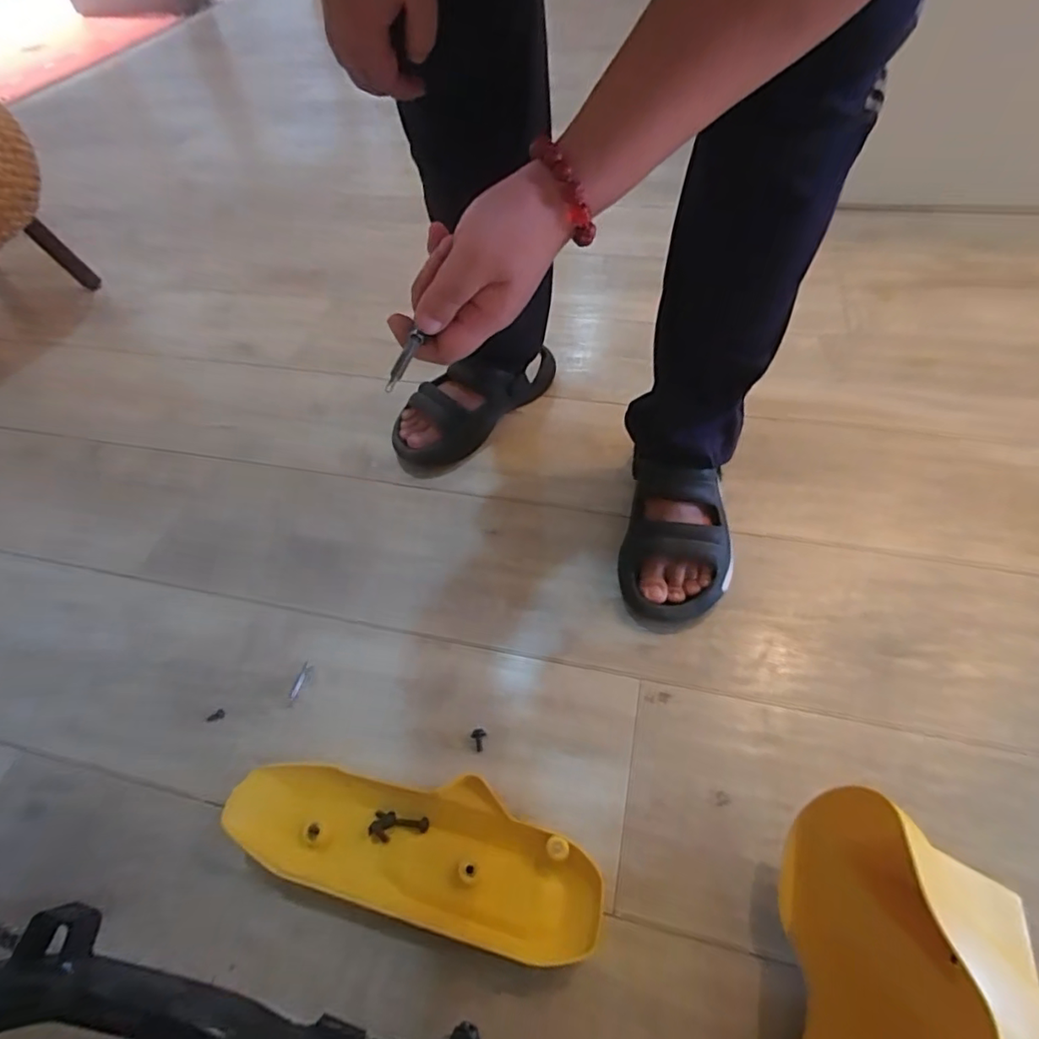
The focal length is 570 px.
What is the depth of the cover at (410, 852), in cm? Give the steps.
Endpoints: (230, 792), (602, 924)
Physical size ≈ 32.6 cm
Size in the image = sqrt((602 - 230)^2 + (924 - 792)^2) = 395 px
Distance = focal length * physical size / size in the image = 570 * 32.6 / 395 = 47.0 cm
